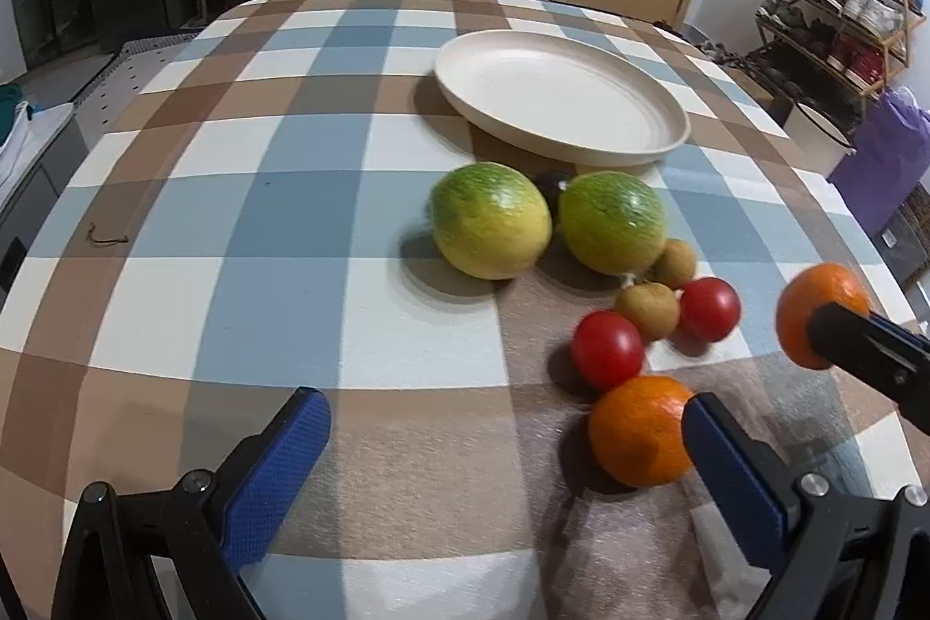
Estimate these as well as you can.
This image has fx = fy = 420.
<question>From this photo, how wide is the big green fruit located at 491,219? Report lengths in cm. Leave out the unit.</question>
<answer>4.6</answer>
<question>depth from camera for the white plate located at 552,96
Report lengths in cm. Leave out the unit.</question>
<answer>31.1</answer>
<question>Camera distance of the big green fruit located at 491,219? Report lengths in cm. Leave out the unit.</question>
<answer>15.7</answer>
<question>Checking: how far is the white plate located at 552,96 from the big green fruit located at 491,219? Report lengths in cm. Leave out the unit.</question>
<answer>19.8</answer>
